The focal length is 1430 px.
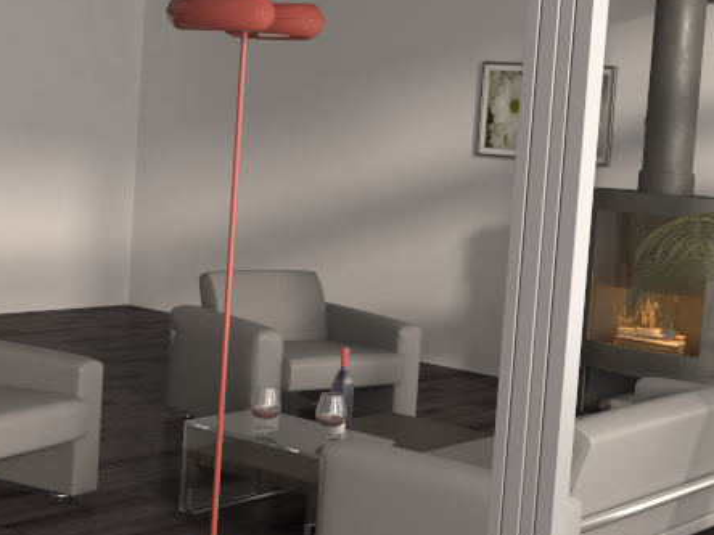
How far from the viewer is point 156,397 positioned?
24.5ft

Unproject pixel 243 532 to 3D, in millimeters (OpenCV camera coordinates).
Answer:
(-404, 950, 5156)

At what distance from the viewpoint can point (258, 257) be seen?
10.0 meters

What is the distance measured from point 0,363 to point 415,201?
4.06m

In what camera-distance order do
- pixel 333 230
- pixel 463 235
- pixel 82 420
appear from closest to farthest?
1. pixel 82 420
2. pixel 463 235
3. pixel 333 230

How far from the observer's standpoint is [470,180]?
883 centimetres

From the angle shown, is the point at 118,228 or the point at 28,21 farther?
the point at 118,228

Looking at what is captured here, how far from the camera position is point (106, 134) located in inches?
415

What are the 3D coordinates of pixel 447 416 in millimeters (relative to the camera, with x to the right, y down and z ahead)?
(475, 779, 7436)

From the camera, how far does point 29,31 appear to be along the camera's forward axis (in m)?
9.90

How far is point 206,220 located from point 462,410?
3.34 m

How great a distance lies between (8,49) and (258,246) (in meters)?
2.16

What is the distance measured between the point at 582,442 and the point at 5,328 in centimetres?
621

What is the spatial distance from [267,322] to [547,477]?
4376 mm

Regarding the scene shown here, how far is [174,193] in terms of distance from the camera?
10.5 metres

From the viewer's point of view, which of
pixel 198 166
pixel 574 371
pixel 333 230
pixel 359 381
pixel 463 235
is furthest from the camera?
pixel 198 166

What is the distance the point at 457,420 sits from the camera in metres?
7.37

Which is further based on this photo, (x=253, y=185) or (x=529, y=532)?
(x=253, y=185)

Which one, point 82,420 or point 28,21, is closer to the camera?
point 82,420

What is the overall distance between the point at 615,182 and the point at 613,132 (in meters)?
0.29

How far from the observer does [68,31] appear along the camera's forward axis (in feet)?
33.3

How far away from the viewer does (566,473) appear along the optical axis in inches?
111

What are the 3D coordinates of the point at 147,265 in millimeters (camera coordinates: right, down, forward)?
(-1565, -14, 10731)
